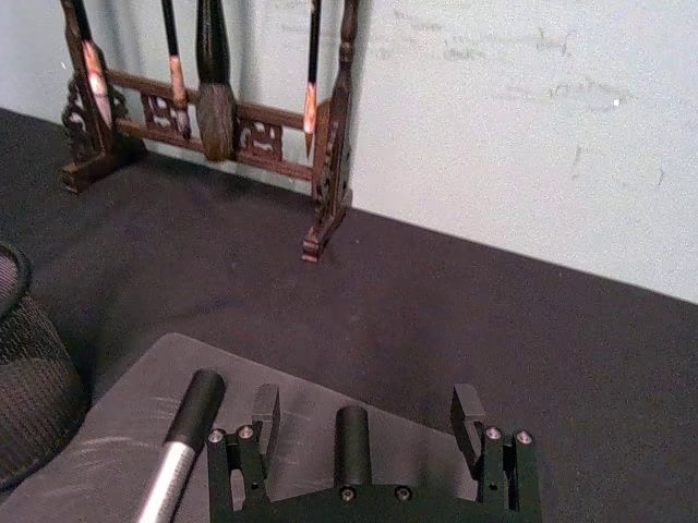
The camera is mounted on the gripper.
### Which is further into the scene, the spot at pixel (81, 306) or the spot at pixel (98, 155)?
spot at pixel (98, 155)

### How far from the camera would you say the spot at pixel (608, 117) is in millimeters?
317

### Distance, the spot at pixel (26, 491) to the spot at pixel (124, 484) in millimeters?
46

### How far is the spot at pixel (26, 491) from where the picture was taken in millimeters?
212

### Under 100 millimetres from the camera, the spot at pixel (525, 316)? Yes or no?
No

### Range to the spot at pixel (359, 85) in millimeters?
370

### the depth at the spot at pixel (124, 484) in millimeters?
218

